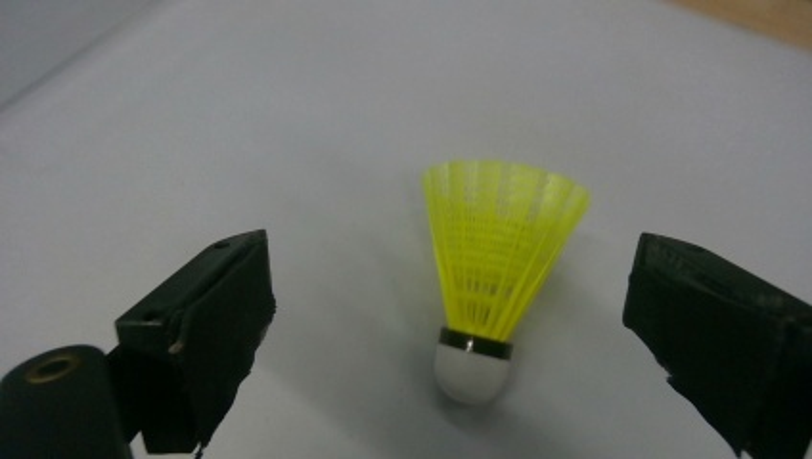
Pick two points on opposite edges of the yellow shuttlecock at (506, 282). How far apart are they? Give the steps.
Real span ≈ 7.5 cm
Opposite edges: (506, 163), (506, 377)
Span in the image = 377 − 163 = 214 px
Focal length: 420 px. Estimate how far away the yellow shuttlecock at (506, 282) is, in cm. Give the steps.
Distance from the camera = focal length × real span / span in the image = 420 × 7.5 / 214 = 14.7 cm
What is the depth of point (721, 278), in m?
0.068
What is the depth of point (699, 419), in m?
0.156
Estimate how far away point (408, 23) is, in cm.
25.7
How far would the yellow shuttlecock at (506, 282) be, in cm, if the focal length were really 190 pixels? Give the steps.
Distance from the camera = focal length × real span / span in the image = 190 × 7.5 / 214 = 6.7 cm
